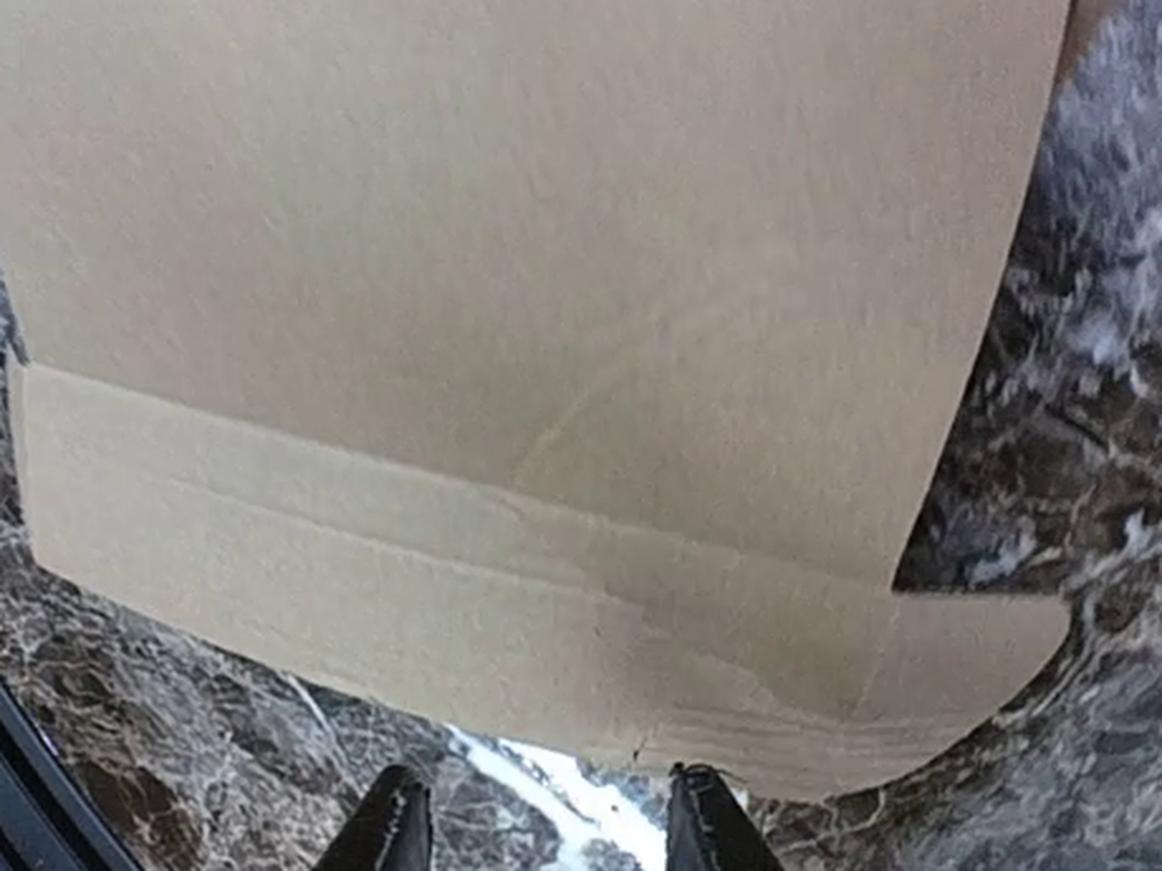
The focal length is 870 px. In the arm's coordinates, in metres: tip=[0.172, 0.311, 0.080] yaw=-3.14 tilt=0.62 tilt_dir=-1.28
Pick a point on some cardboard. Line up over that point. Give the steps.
Cardboard: pixel (501, 155)
Going straight down, the gripper lands at: (613, 698)
Gap right in the image ≈ -0.007 m
Gap up in the image ≈ 0.080 m
Image right, in the arm's axes = (cos(yaw), sin(yaw)) = (cos(-3.14), sin(-3.14)) = (-1.000, -0.002)
Image up, in the arm's axes = (-sin(yaw), cos(yaw)) = (0.002, -1.000)
Move = gap right × image right + gap up × image up = -0.007 × (-1.000, -0.002) + 0.080 × (0.002, -1.000) = (0.007, -0.080) m
New position = tip + move = (0.172, 0.311) + (0.007, -0.080) = (0.179, 0.231) m
Distance to move = √(0.007² + (-0.080)²) = 0.080 m
Already lined up (within 0.02 m)? 0.080 ≥ 0.02, so no
